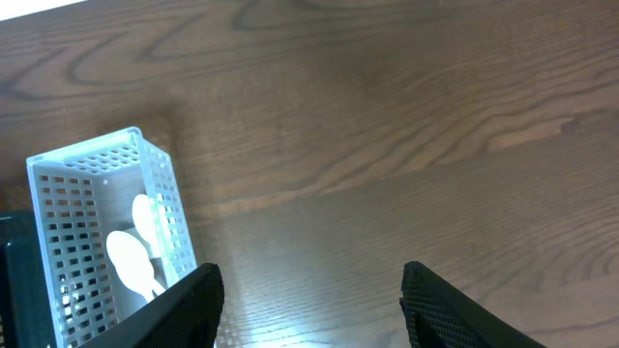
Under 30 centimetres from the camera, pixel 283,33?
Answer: No
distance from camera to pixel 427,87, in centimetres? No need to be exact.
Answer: 41 centimetres
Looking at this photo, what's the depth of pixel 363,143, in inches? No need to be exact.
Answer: 16 inches
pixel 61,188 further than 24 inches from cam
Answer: No
